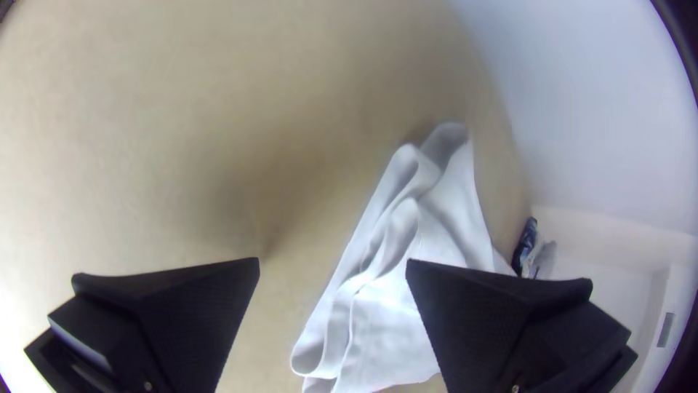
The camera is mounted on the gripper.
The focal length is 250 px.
[request] How far away from the viewer does the surface at (x=239, y=250) sit, in meters?
[reply] 0.114 m
[request] Depth-wise, the surface at (x=450, y=332) or the surface at (x=248, y=20): which comes first?
[reply] the surface at (x=450, y=332)
[request] For this image, determine the depth of the surface at (x=194, y=284). Use meters.
[reply] 0.059 m
[request] Could you estimate how far the surface at (x=230, y=380) is from the camera, in meters?
[reply] 0.114 m
[request] Depth to the surface at (x=451, y=123), please. Use meters.
[reply] 0.216 m
[request] How far does the camera sit from the surface at (x=161, y=46), in meters?
[reply] 0.076 m
